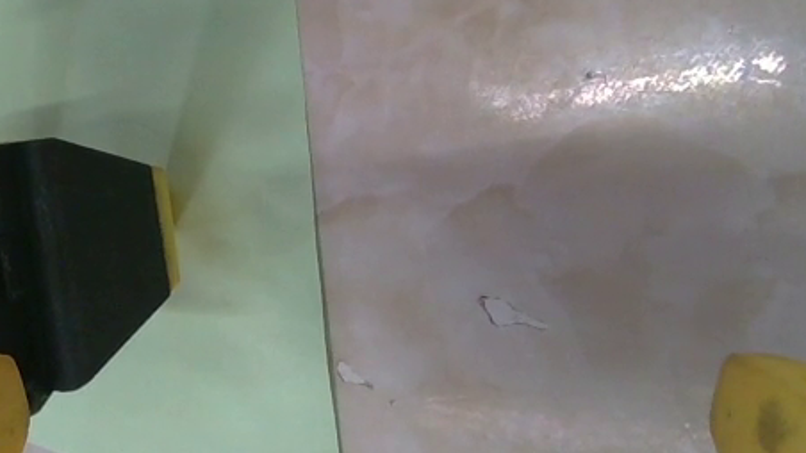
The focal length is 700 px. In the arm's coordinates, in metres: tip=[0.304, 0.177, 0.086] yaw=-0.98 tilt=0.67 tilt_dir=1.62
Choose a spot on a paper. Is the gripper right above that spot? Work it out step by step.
Paper: pixel (138, 38)
Going straight down, the gripper lands at: (561, 248)
Gap right in the image: about -0.137 m
Gap up in the image: about 0.047 m
Image right, in the arm's axes = (cos(yaw), sin(yaw)) = (cos(-0.98), sin(-0.98)) = (0.557, -0.830)
Image up, in the arm's axes = (-sin(yaw), cos(yaw)) = (0.830, 0.557)
Move = gap right * image right + gap up * image up = -0.137 * (0.557, -0.830) + 0.047 * (0.830, 0.557) = (-0.037, 0.140) m
Goal = tip + move = (0.304, 0.177) + (-0.037, 0.140) = (0.267, 0.317) m
Length of the move = sqrt((-0.037)^2 + 0.140^2) = 0.145 m
Lined up (within 0.02 m)? 0.145 >= 0.02, so no
